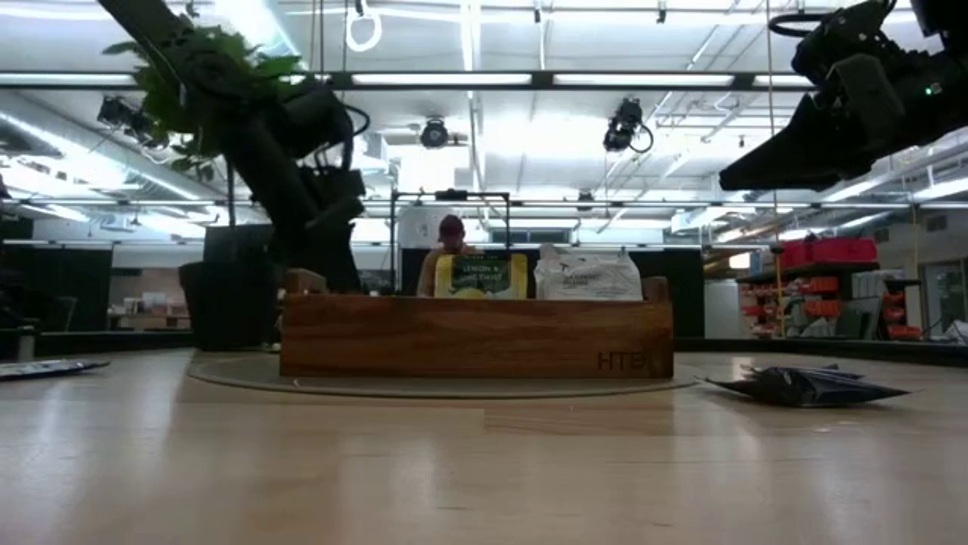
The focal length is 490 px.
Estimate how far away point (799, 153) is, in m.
0.37
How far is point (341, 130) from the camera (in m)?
0.56
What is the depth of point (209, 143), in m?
0.48
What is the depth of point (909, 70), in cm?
34.5
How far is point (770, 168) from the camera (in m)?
0.38
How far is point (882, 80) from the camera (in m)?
0.29
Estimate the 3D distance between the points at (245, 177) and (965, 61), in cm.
59.6
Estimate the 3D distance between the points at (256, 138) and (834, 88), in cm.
51.9
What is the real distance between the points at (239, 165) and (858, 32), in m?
0.54
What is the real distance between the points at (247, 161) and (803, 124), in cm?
49.3
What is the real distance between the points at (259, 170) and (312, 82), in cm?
12.5
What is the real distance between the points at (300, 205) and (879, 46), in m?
0.51
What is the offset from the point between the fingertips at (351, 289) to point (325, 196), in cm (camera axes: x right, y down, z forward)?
-1.7, -10.4, -4.1
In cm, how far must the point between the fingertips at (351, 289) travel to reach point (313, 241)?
11.3
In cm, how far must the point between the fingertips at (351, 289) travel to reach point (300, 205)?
11.5
